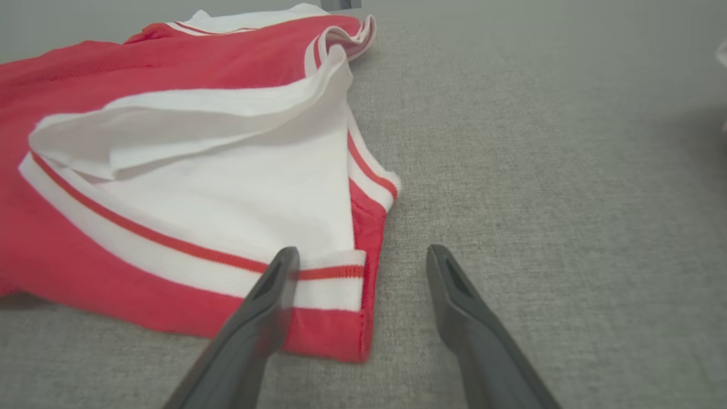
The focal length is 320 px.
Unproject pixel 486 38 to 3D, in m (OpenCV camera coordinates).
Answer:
(0.080, -0.108, 0.215)

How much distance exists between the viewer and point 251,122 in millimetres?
135

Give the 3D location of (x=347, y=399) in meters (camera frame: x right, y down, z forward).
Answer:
(-0.005, 0.053, 0.082)

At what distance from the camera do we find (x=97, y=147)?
0.132 meters

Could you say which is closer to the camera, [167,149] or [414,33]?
[167,149]

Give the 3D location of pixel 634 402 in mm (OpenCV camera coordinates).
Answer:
(70, 51, 76)

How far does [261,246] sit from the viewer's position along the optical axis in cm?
10.8

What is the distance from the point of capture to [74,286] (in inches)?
4.08

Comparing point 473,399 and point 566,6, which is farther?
point 566,6

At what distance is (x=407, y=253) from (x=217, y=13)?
64.9 cm

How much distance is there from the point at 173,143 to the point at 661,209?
0.192 meters

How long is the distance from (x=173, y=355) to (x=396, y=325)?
0.229 ft

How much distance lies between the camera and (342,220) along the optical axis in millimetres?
112

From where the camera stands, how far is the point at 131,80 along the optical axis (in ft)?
0.652

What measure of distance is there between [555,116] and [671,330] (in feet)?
0.329

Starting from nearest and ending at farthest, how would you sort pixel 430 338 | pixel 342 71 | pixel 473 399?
pixel 473 399 → pixel 430 338 → pixel 342 71

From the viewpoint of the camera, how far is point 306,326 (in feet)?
0.300

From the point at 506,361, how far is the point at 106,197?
0.146 metres

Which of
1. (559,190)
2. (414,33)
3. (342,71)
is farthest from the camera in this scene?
(414,33)

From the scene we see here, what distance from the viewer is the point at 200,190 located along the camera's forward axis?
0.125m

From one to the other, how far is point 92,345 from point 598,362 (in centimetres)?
15.4

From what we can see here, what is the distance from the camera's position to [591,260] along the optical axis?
0.102 metres

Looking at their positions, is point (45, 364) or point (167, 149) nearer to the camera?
point (45, 364)
